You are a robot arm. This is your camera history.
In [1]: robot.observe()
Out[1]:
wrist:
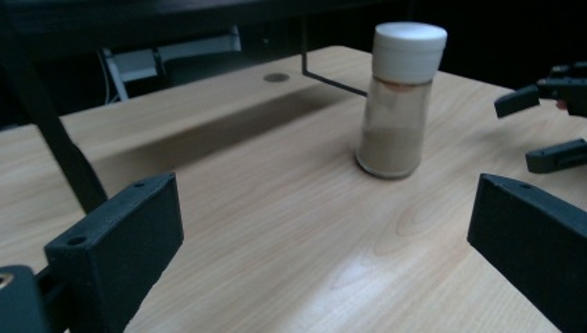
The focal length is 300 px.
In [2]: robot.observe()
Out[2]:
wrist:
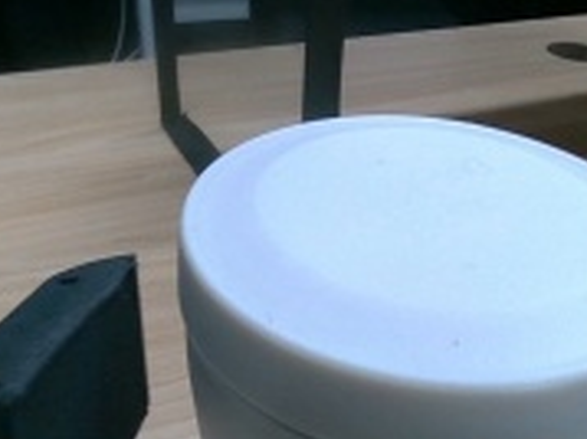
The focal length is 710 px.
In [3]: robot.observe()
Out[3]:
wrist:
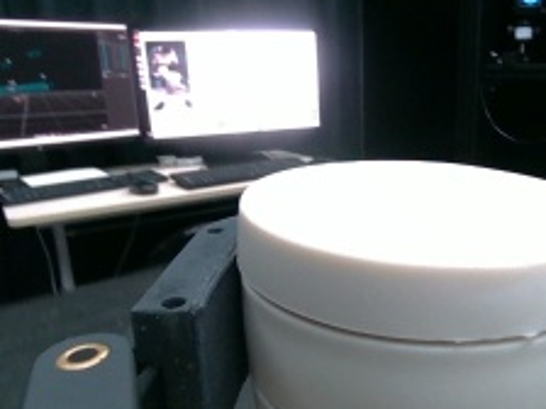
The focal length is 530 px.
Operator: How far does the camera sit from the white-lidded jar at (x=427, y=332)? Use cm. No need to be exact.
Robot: From where the picture was taken, the white-lidded jar at (x=427, y=332) is about 6 cm away.
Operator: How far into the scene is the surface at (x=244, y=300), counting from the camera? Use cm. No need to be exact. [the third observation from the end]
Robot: Looking through the camera, the surface at (x=244, y=300) is about 18 cm away.
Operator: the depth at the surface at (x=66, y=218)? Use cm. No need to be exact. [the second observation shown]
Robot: The scene depth at the surface at (x=66, y=218) is 29 cm.
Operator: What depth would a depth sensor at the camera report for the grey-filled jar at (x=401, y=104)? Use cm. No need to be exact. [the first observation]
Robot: The range from the camera to the grey-filled jar at (x=401, y=104) is 24 cm.
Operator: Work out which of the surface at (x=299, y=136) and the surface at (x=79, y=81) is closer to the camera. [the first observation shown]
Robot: Of the surface at (x=299, y=136) and the surface at (x=79, y=81), the shallower in depth is the surface at (x=299, y=136).
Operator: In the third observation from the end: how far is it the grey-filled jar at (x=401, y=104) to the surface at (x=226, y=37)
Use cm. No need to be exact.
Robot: The surface at (x=226, y=37) lies at a distance from the grey-filled jar at (x=401, y=104) of about 121 cm.
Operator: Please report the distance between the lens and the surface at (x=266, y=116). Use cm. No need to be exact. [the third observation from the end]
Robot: Measured from the camera, the surface at (x=266, y=116) is 38 cm away.
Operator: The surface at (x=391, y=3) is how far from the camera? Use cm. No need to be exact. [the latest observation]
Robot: The z-distance from the camera to the surface at (x=391, y=3) is 158 cm.
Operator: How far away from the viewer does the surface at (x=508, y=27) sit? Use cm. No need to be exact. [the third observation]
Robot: Looking through the camera, the surface at (x=508, y=27) is about 131 cm away.
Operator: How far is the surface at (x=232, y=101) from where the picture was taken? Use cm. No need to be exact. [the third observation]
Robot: The surface at (x=232, y=101) sits 185 cm from the camera.
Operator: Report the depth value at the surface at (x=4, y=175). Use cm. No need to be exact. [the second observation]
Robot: The surface at (x=4, y=175) has a depth from the camera of 32 cm.
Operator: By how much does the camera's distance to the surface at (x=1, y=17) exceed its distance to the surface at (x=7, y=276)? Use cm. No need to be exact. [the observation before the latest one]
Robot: Seen from the camera, the surface at (x=1, y=17) lies further off than the surface at (x=7, y=276) by about 146 cm.
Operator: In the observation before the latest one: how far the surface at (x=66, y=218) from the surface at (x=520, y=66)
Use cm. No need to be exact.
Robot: Straight-line distance, the surface at (x=66, y=218) to the surface at (x=520, y=66): 30 cm.
